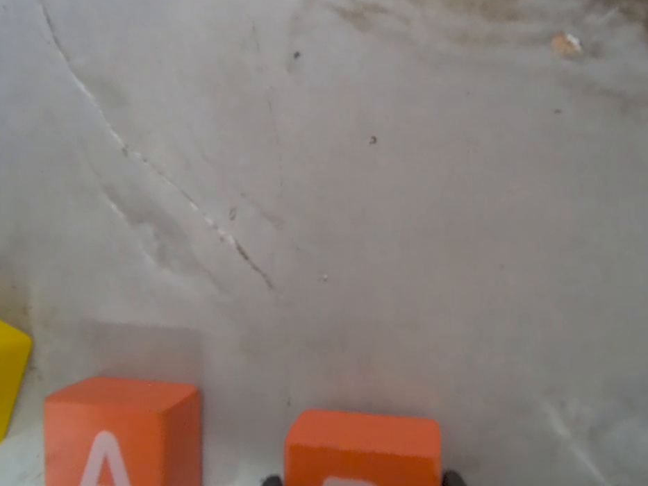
The z-distance from the camera to the point at 181,347 is 114 mm.
The point at 269,42 lies at roughly 104 mm from the camera.
The point at 204,360 has a depth from the camera of 112 mm.
The camera depth at the point at 208,461 is 114 mm.
Straight-line distance, the point at 538,90 to the point at 208,461: 106 mm.
In this photo, of the point at 606,480 and the point at 110,169, the more distant one is the point at 110,169.
